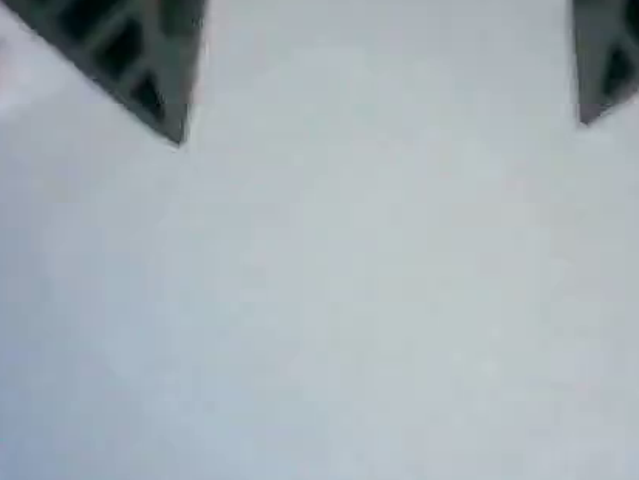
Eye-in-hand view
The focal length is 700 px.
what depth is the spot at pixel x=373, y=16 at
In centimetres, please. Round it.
19 centimeters
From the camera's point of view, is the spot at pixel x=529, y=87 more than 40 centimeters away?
no
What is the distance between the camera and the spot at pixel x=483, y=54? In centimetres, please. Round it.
19 centimeters
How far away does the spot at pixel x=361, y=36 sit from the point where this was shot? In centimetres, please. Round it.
19 centimeters
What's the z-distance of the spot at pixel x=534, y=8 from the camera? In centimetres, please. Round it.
18 centimeters
